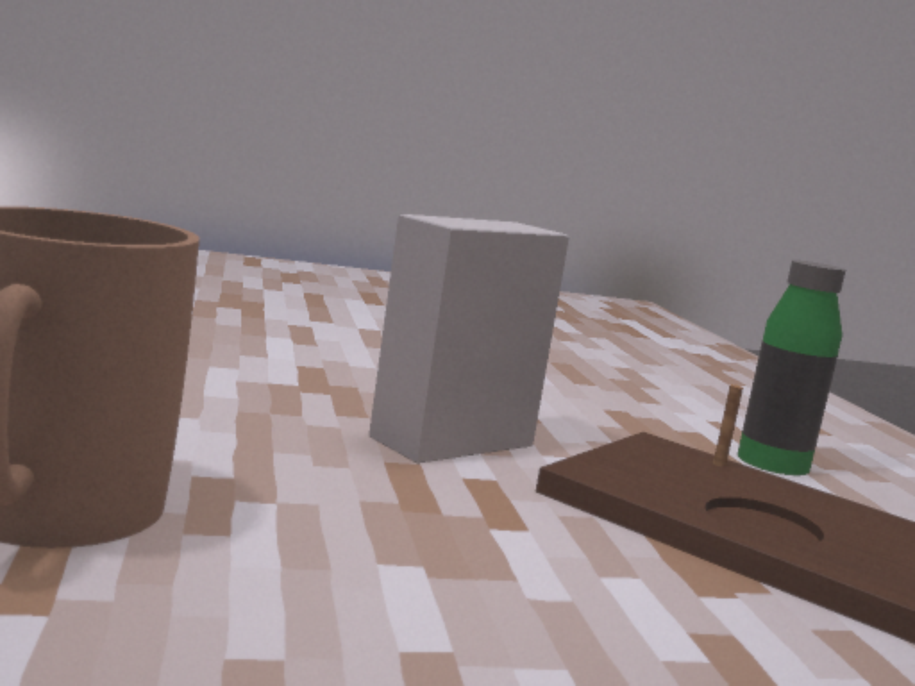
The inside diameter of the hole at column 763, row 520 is 5.3 cm.
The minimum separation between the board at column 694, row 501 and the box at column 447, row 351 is 4.0 cm.
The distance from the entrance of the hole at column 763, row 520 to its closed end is 0.5 cm.
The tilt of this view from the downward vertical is 78 deg.
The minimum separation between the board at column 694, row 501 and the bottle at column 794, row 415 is 4.6 cm.
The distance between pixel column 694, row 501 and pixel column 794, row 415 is 13.3 cm.
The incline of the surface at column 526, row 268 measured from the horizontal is 90 deg.
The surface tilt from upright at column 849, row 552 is 90 deg.
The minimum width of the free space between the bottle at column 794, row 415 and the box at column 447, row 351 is 13.3 cm.
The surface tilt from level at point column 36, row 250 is 90 deg.
